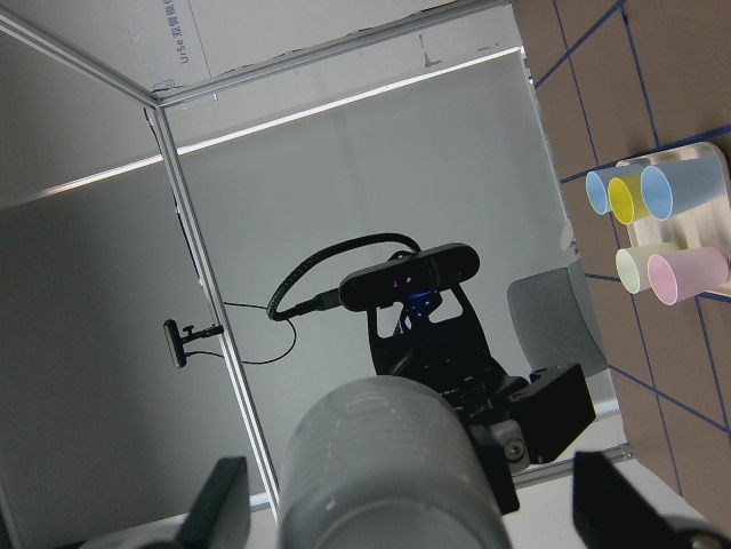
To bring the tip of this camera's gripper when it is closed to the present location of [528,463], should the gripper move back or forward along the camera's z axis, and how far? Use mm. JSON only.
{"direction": "forward", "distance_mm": 50}

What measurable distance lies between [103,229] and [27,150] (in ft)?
1.75

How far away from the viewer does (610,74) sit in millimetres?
923

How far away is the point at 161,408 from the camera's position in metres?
2.59

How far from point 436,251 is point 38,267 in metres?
2.81

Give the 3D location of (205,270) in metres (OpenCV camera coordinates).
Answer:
(-0.406, -0.010, 1.325)

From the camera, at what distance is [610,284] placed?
46.61 inches

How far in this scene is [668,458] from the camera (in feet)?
3.70

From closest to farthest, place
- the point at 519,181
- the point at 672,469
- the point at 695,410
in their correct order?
the point at 695,410
the point at 672,469
the point at 519,181

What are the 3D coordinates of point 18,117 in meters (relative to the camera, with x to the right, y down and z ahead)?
(-1.686, -0.760, 2.551)

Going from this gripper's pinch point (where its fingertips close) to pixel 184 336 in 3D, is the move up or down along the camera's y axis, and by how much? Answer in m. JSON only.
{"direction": "down", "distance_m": 0.099}

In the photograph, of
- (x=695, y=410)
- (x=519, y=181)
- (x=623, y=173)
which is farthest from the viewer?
(x=519, y=181)

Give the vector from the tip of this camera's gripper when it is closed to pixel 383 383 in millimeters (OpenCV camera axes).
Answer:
(-6, -17, 39)

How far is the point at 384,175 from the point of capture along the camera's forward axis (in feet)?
8.19

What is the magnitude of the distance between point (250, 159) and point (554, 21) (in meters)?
1.72

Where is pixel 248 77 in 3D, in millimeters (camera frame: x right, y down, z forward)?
(-298, -492, 1326)

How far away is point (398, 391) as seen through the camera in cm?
18.7

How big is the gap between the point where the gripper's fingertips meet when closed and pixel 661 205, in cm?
70.1

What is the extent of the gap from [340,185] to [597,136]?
5.206 ft

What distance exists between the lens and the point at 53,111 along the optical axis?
253.9cm

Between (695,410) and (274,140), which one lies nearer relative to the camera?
(695,410)

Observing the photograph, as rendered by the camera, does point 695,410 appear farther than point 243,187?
No

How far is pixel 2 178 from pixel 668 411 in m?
2.92

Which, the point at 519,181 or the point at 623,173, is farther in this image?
the point at 519,181

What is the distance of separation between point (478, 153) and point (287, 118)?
908mm

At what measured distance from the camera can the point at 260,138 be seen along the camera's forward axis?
251.8cm

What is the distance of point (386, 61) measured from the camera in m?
2.46
